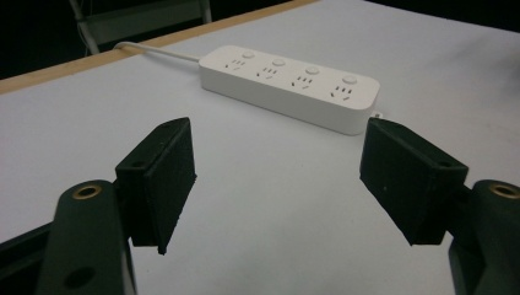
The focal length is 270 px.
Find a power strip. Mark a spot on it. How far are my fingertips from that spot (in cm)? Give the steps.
Where the fingertips would meet: pixel (271, 136), depth ≈ 10.8 cm
Power strip: pixel (324, 95), depth ≈ 26.5 cm
Forward = object depth - fingertip depth = 26.5 - 10.8 = 15.7 cm
Right of the fingertips ≈ 5.9 cm
Down from the fingertips ≈ -4.7 cm
Total distance = sqrt(forward^2 + right^2 + down^2) = sqrt(15.7^2 + 5.9^2 + (-4.7)^2) = 17.4 cm
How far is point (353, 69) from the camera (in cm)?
36.7
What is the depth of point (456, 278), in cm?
7.0
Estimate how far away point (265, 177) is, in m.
0.227
